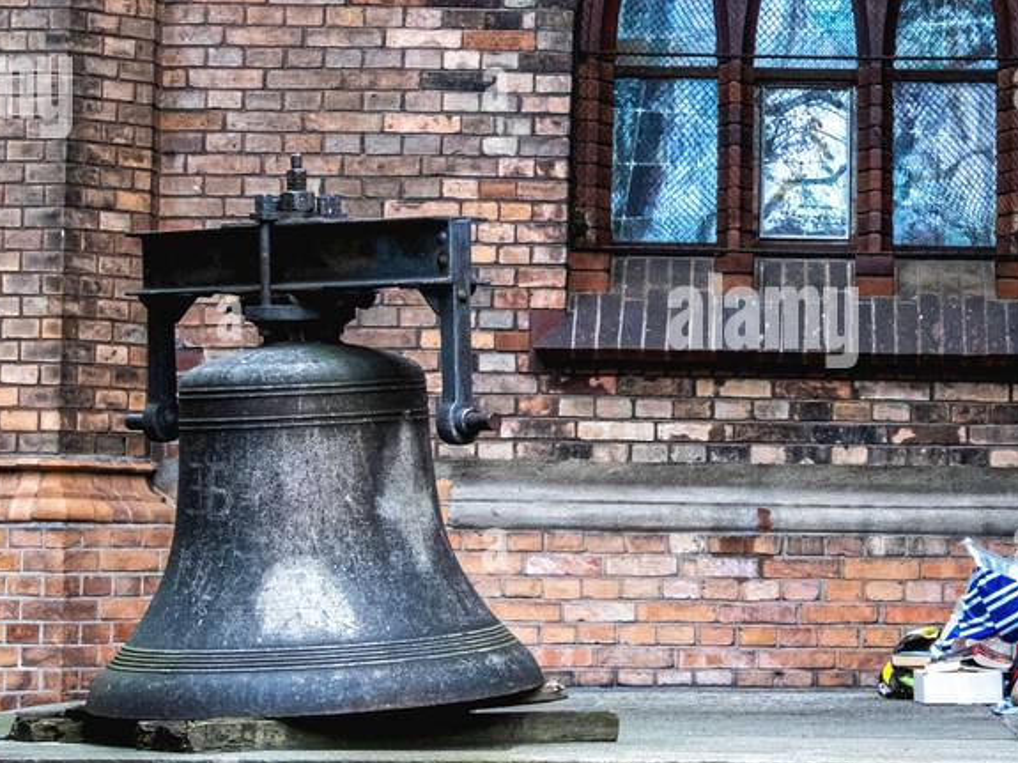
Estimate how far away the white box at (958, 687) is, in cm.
757.6
